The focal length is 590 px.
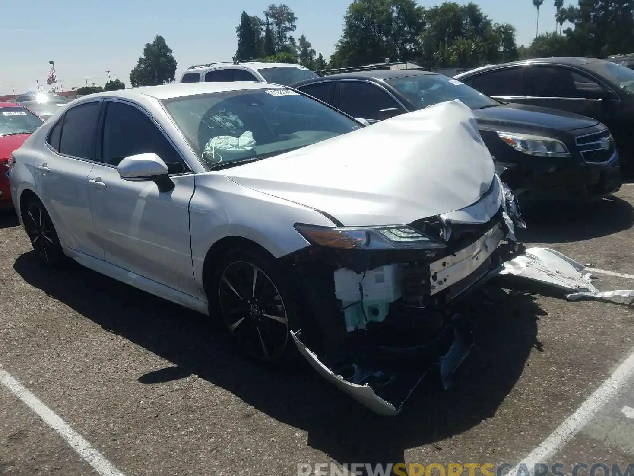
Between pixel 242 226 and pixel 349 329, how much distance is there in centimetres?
81

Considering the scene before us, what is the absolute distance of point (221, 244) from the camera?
132 inches

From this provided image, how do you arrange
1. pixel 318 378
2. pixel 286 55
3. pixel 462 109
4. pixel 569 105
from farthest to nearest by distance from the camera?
pixel 286 55 > pixel 569 105 > pixel 462 109 > pixel 318 378

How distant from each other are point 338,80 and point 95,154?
12.3 feet

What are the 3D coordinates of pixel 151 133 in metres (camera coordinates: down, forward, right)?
(-0.71, 3.99, -1.12)

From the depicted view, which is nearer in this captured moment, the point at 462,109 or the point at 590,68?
the point at 462,109

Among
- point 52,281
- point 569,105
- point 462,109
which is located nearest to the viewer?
point 462,109

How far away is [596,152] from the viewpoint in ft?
19.9

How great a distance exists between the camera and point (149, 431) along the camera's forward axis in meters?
3.00

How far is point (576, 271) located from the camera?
14.8 ft

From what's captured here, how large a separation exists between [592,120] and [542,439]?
15.8ft

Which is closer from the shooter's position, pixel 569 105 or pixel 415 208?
pixel 415 208

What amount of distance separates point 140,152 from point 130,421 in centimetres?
185

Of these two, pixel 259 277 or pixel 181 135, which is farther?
pixel 181 135

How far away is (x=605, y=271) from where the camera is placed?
4734 millimetres

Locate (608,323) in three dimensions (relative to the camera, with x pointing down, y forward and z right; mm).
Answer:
(545, 3816, 1868)

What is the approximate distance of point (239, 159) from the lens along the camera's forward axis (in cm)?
371

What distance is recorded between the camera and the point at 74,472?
107 inches

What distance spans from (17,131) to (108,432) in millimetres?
7140

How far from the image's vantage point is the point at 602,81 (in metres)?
7.92

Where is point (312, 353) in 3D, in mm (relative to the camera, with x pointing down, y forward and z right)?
(560, 2866, -22)

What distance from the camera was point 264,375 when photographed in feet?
11.4

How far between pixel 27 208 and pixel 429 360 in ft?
14.0
